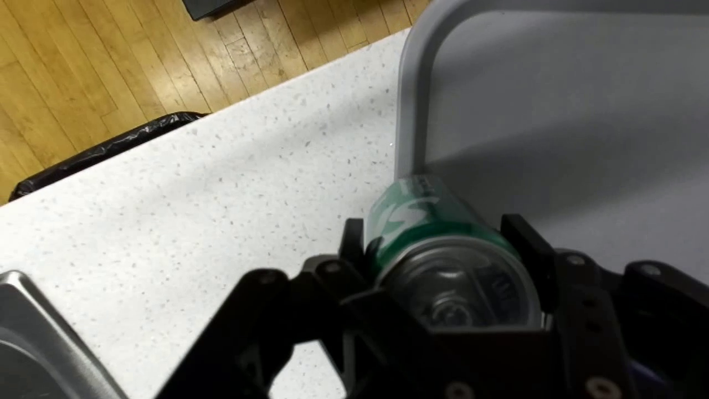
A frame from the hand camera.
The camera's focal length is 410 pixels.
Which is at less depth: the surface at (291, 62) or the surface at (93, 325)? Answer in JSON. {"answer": "surface at (93, 325)"}
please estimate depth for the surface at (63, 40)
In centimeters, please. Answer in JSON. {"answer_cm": 114.3}
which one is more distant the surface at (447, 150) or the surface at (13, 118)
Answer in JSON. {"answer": "surface at (13, 118)"}
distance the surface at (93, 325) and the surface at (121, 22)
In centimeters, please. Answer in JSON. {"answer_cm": 109.7}
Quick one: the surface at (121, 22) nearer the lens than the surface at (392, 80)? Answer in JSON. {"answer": false}
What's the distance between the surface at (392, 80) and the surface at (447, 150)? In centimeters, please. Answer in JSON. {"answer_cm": 5.8}
